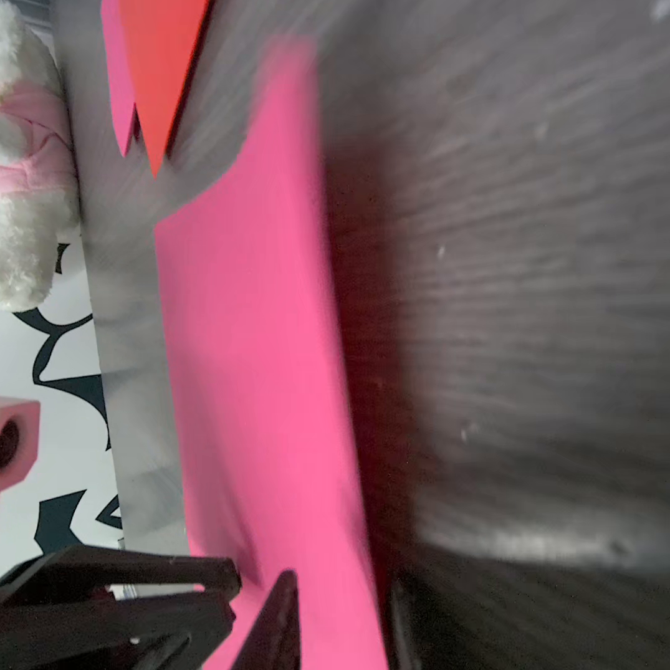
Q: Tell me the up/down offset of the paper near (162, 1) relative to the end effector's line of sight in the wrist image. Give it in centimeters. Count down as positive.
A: -13.0
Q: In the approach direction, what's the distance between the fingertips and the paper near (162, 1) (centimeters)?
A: 14.2
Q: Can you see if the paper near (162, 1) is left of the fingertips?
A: Yes.
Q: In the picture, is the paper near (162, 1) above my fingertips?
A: Yes.
